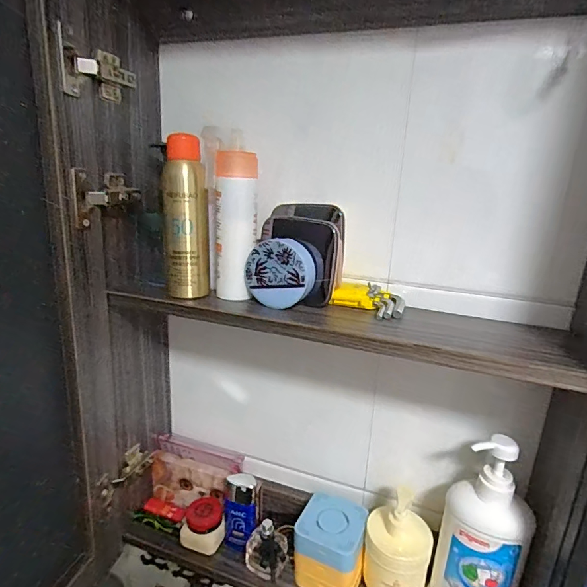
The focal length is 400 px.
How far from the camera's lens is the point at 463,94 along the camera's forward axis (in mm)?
402

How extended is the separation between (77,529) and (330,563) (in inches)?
11.73

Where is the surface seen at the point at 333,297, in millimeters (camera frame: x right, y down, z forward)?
(45, 4, 450)

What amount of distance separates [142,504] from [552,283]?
24.09 inches

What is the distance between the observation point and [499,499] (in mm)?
420

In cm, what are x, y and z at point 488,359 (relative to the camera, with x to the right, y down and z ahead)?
(16.7, 5.7, 34.5)

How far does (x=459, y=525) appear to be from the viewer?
43.4 cm

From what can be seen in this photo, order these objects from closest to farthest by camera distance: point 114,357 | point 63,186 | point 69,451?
point 63,186 → point 69,451 → point 114,357

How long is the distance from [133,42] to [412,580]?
27.23 inches

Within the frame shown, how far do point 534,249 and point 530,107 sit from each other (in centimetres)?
13.9

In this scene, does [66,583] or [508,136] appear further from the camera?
[66,583]

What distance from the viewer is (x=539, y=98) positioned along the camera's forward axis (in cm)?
38.1

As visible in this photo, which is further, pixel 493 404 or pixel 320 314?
pixel 493 404

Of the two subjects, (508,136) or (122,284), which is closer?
(508,136)

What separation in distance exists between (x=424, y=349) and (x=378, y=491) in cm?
29.2

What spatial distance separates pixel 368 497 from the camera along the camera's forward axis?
1.817ft

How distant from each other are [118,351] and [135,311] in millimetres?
55

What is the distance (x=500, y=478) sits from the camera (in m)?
0.425

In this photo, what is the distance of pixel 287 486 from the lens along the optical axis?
0.577 meters

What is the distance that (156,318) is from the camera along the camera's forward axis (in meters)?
0.572

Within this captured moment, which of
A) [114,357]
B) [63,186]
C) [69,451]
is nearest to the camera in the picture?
[63,186]

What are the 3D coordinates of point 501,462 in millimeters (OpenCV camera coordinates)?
(219, 178, 424)

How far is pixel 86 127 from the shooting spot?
407 mm
